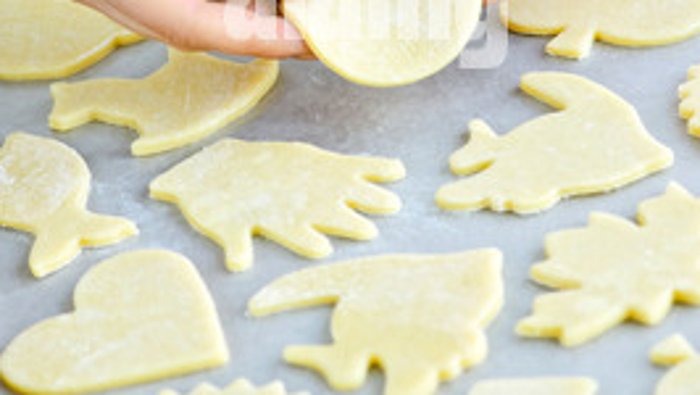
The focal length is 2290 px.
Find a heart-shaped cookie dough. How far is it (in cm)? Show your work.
Location: (119, 330)
Edge pixels: (1, 375), (209, 298)
Span in pixels = √((209 - 1)² + (375 - 298)²) = 222 px
Real span ≈ 6.9 cm
Distance = focal length · real span / span in pixels = 2290 · 6.9 / 222 = 71.2 cm
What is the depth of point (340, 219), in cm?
75.4
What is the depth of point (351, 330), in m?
0.705
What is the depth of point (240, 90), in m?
0.824
